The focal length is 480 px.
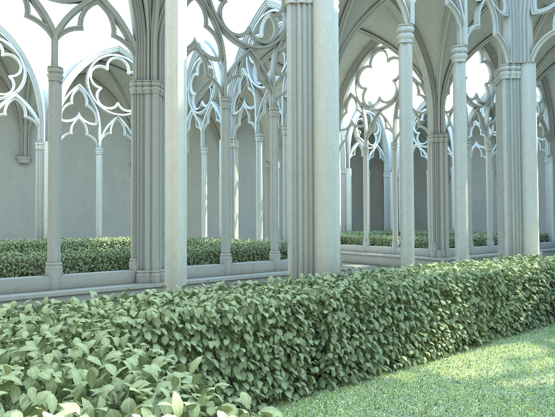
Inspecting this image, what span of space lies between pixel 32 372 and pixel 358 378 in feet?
9.78

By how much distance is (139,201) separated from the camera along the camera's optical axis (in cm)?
882

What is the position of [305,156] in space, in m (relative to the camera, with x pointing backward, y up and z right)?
(-5.16, 0.56, 0.31)

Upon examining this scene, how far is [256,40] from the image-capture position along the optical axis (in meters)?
10.7

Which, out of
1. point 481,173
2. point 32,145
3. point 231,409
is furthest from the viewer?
point 481,173

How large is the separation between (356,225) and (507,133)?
22.8 m

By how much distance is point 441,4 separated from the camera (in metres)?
13.0

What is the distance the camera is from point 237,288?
14.0 ft

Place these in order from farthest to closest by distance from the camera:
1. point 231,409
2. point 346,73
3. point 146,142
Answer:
point 346,73 → point 146,142 → point 231,409

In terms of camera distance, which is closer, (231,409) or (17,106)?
(231,409)

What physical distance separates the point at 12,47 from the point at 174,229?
46.6ft

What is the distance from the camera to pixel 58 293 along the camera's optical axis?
25.0ft

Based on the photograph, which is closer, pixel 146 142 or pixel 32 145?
pixel 146 142

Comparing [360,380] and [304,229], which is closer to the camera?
[360,380]

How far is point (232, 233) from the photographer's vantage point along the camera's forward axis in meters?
15.2

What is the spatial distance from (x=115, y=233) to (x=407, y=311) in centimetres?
1846

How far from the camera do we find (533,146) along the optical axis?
7.90m

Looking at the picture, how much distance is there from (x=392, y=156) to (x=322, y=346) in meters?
12.8

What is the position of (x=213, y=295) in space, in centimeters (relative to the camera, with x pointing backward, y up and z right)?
(-387, -70, -52)

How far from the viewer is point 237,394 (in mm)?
3411

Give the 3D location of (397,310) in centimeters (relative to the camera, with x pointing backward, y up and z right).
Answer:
(-450, -96, 112)

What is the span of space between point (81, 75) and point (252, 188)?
996 cm

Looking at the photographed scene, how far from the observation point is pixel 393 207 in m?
15.9
